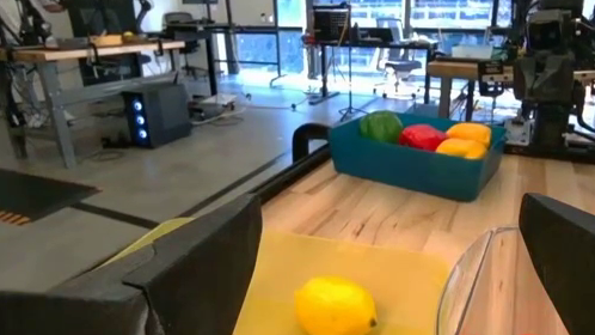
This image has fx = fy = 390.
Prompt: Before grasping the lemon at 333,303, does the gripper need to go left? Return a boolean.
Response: true

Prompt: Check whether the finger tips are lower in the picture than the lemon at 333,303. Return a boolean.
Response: False.

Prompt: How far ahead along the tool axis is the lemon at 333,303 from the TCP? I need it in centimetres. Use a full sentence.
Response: Projected onto the approach axis, the distance from the fingertips to the lemon at 333,303 comes to 13 centimetres.

